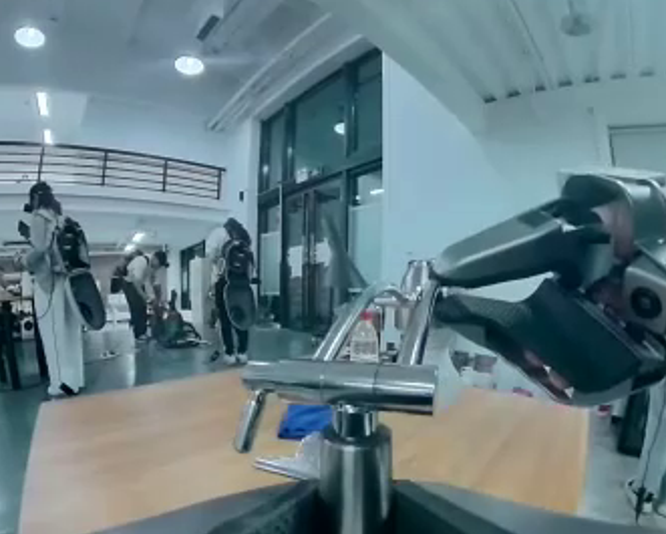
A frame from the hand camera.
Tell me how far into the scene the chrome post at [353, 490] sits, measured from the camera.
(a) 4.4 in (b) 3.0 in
b
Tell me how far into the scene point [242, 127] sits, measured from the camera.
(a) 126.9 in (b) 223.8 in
b
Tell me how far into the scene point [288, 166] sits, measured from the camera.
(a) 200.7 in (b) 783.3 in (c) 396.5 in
a
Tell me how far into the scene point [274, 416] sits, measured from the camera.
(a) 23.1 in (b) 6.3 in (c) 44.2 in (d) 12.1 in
a
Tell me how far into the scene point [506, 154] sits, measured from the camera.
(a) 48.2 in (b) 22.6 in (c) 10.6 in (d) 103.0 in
d
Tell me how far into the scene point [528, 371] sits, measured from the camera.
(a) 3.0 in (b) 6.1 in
b
